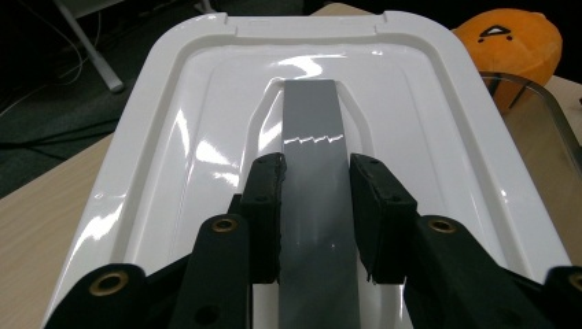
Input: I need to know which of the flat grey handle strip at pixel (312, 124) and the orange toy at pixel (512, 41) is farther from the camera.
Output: That's the orange toy.
